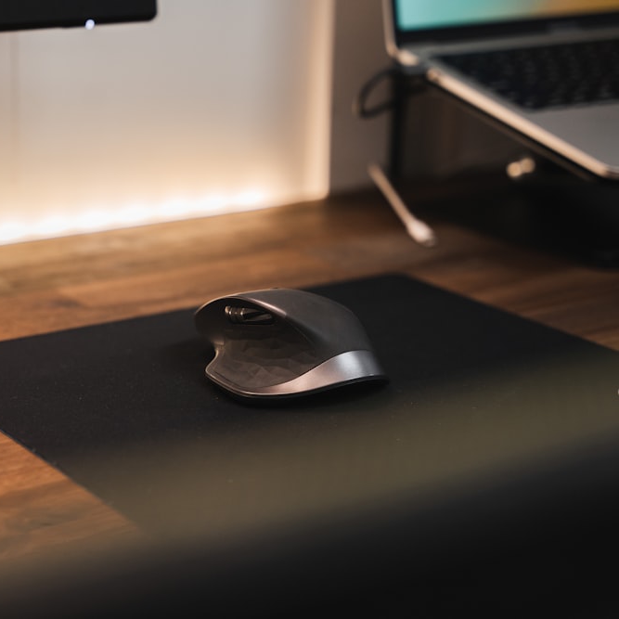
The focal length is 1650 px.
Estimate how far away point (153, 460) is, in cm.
78.1
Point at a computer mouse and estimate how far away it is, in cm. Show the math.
Location: (285, 343)
Opposite edges: (198, 328), (374, 354)
Size in the image = √((374 − 198)² + (354 − 328)²) = 178 px
True size ≈ 9.0 cm
Distance from the camera = focal length × true size ÷ size in the image = 1650 × 9.0 ÷ 178 = 83.4 cm
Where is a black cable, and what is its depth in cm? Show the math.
Location: (374, 83)
Opposite edges: (352, 111), (415, 75)
Size in the image = √((415 − 352)² + (111 − 75)²) = 73 px
True size ≈ 5.4 cm
Distance from the camera = focal length × true size ÷ size in the image = 1650 × 5.4 ÷ 73 = 122.1 cm
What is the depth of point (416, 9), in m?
1.20
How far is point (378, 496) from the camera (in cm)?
75.1
